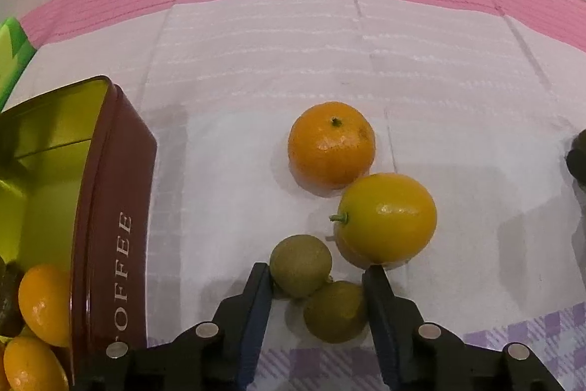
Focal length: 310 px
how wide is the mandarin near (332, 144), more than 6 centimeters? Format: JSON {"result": false}
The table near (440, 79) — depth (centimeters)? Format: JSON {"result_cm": 16.8}
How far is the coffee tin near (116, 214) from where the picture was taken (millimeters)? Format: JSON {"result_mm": 104}
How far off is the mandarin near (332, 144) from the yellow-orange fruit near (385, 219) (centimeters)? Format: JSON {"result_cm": 3.6}
